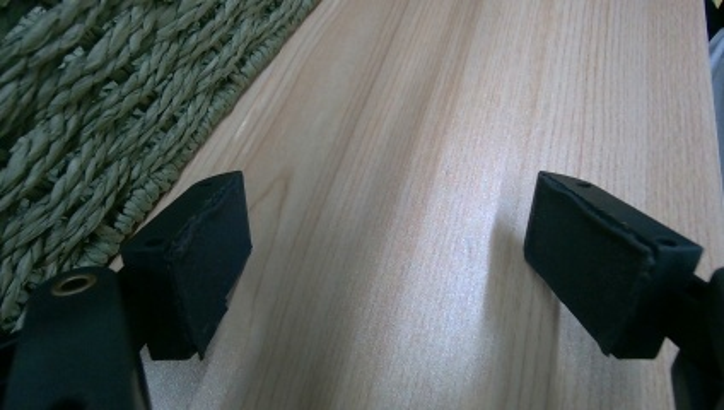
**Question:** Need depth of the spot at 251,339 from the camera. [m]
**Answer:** approx. 0.106 m

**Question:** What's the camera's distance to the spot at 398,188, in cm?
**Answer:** approx. 12.7 cm

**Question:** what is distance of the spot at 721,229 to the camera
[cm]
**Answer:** approx. 12.1 cm

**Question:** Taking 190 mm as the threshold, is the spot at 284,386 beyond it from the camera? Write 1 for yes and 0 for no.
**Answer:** 0

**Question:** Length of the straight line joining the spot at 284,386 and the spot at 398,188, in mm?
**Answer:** approx. 70 mm

